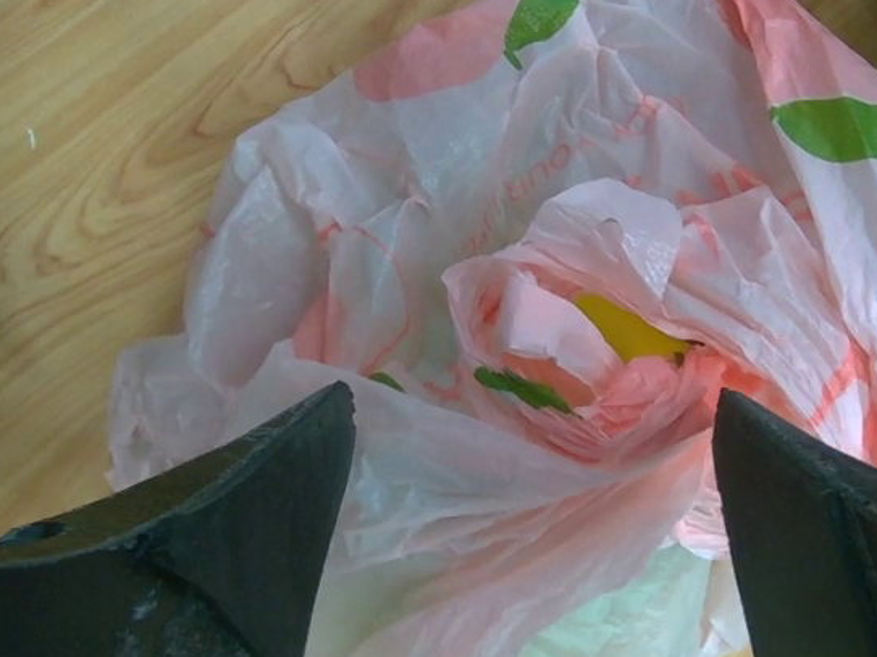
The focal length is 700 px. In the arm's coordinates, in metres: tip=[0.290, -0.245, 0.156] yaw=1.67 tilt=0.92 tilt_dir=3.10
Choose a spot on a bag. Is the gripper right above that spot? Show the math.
Bag: pixel (612, 209)
Where the gripper would land: (531, 402)
Error right in the image ≈ 0.016 m
Error up in the image ≈ 0.042 m
Image right, in the arm's axes = (cos(yaw), sin(yaw)) = (cos(1.67), sin(1.67)) = (-0.099, 0.995)
Image up, in the arm's axes = (-sin(yaw), cos(yaw)) = (-0.995, -0.099)
Move = error right * image right + error up * image up = 0.016 * (-0.099, 0.995) + 0.042 * (-0.995, -0.099) = (-0.043, 0.012) m
New position = tip + move = (0.290, -0.245) + (-0.043, 0.012) = (0.247, -0.233) m
Distance to move = sqrt((-0.043)^2 + 0.012^2) = 0.045 m
Lined up (within 0.02 m)? 0.045 >= 0.02, so no
